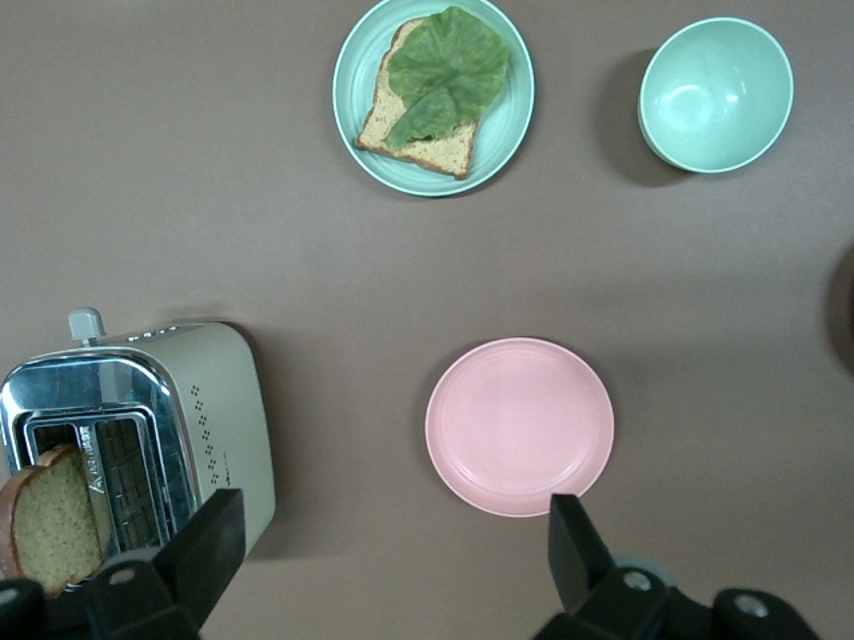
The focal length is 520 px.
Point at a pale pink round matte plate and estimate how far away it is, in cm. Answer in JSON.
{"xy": [521, 414], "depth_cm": 56.4}
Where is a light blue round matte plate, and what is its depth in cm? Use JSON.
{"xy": [505, 120], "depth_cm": 51.8}
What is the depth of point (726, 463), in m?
0.560
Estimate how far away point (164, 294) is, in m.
0.571
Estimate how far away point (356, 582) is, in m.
0.606
